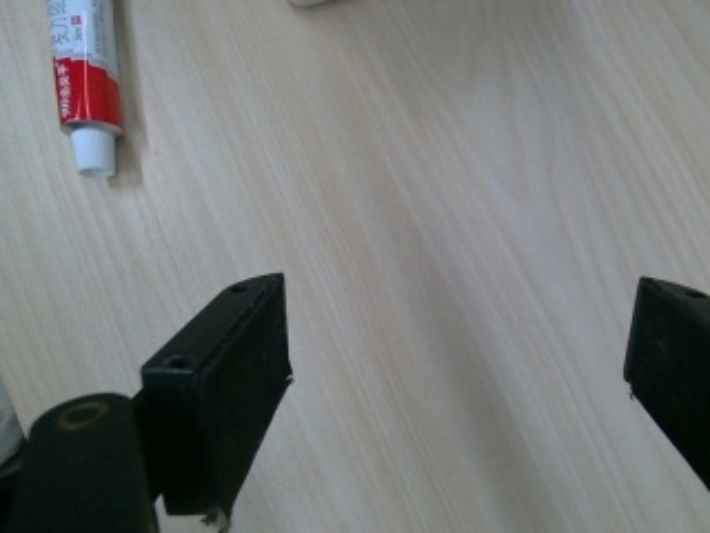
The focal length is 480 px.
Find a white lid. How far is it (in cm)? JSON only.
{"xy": [92, 141], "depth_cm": 19.1}
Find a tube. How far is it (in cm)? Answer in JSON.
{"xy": [76, 63], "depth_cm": 19.0}
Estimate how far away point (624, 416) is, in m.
0.22
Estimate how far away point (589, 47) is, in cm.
22.8
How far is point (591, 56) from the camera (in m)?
0.23
